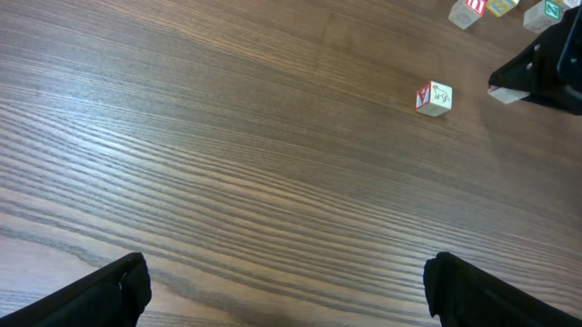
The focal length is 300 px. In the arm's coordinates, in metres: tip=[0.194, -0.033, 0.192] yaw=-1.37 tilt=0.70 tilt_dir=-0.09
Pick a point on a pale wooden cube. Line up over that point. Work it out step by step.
Pale wooden cube: at (435, 94)
Spot straight below the gripper: (240, 239)
Offset right in the picture ≈ 0.217 m
Offset up in the picture ≈ 0.168 m
Picture right, in the arm's axes = (cos(yaw), sin(yaw)) = (cos(-1.37), sin(-1.37)) = (0.199, -0.980)
Picture up, in the arm's axes = (-sin(yaw), cos(yaw)) = (0.980, 0.199)
Move = offset right × picture right + offset up × picture up = 0.217 × (0.199, -0.980) + 0.168 × (0.980, 0.199) = (0.208, -0.179) m
New position = tip + move = (0.194, -0.033) + (0.208, -0.179) = (0.402, -0.212) m
Distance to move = √(0.208² + (-0.179)²) = 0.274 m
Lined up before the move (within 0.02 m)? 0.274 ≥ 0.02, so no
